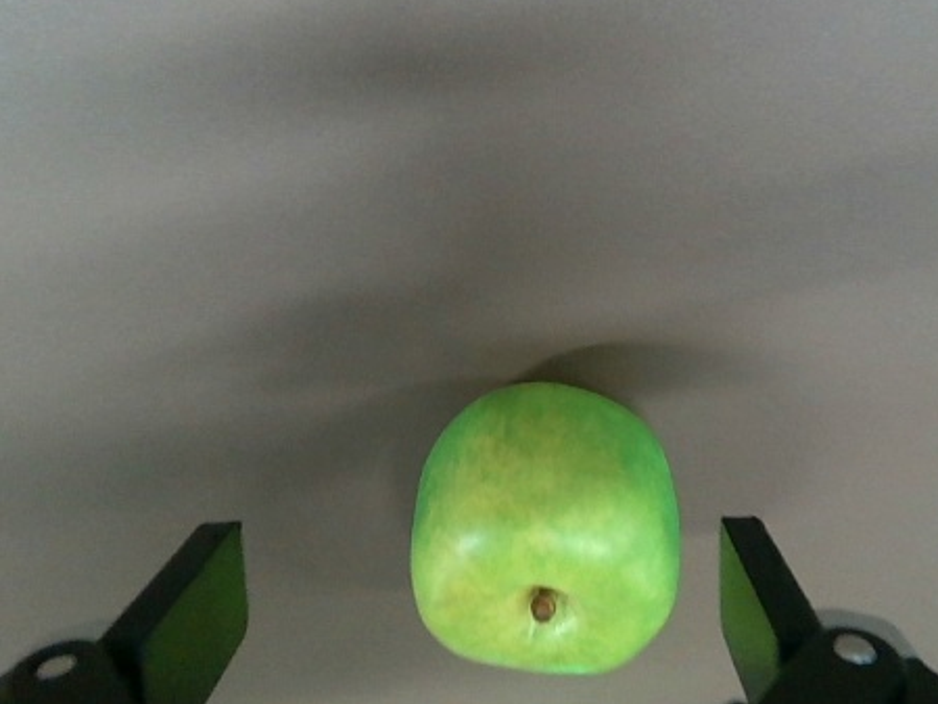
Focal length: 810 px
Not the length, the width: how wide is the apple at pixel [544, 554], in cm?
8

